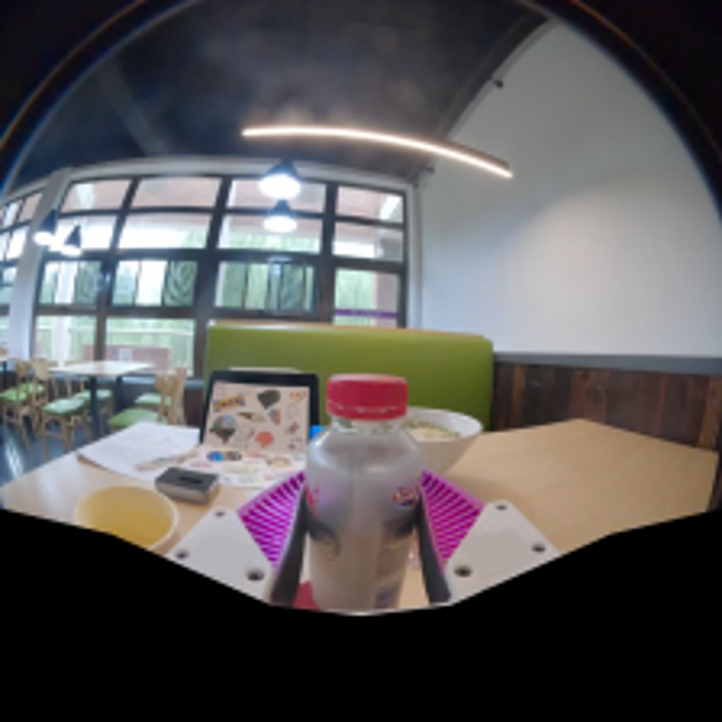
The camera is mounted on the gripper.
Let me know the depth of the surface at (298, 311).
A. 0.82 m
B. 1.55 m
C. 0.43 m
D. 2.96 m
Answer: D. 2.96 m
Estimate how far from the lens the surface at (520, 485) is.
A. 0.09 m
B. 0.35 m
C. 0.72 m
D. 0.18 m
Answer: B. 0.35 m
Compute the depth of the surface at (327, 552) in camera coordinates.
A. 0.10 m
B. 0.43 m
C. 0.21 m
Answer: A. 0.10 m
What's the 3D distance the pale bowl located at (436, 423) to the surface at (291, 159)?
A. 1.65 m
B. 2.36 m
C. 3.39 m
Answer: C. 3.39 m
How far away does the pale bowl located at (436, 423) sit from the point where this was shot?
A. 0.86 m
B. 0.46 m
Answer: B. 0.46 m
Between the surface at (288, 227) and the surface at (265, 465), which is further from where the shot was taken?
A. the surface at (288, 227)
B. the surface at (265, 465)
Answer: A. the surface at (288, 227)
